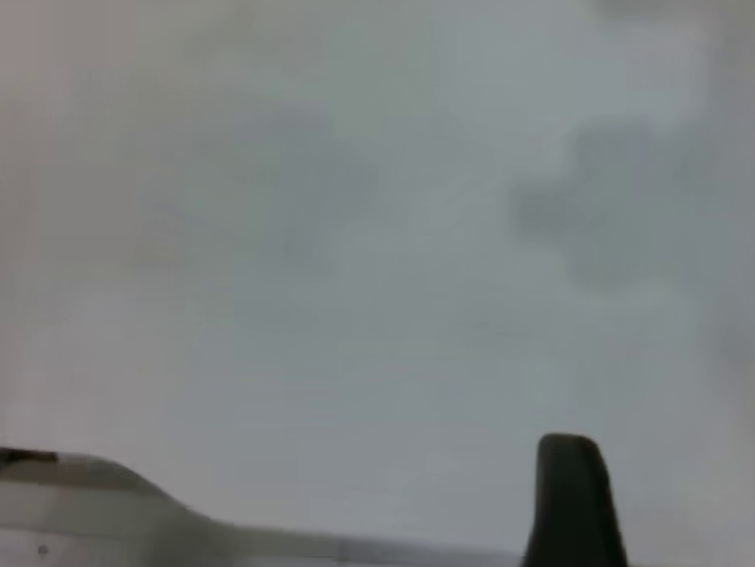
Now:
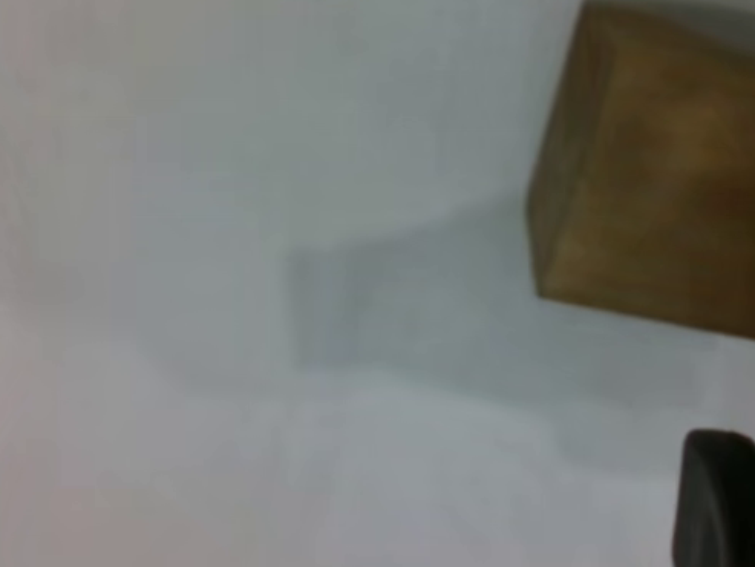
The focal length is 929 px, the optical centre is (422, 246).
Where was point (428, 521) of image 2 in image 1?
[296, 28]
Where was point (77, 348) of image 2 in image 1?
out of view
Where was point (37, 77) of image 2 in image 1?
out of view
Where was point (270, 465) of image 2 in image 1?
[214, 10]
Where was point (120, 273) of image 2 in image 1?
out of view
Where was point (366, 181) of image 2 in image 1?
out of view
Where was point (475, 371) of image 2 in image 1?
out of view
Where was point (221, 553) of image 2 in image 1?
[202, 73]
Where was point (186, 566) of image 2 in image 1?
[186, 85]
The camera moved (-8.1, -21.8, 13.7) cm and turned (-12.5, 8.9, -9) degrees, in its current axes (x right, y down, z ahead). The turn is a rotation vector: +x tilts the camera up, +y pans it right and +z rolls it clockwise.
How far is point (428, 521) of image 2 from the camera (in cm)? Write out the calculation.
Match in image 1: (296, 28)
Lens distortion: small
With the camera's turn undone = (296, 28) rotated by (12.5, -8.9, 9) degrees = (185, -244)
Disparity in y = -244 - 521 = -765 px
Pixels from centre = -244 - 246 = -490 px
Depth = (focal length * move down - pixels from centre * move ahead) / disparity = (929 * (-21.8) - (-490) * 13.7) / (-765) = (-20252.2 - (-6713)) / (-765) = -13539.2 / (-765) = 17.7 cm
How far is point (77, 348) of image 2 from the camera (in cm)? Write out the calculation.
Match in image 1: out of view, so can't triangulate
Depth by eye: about 16.4 cm
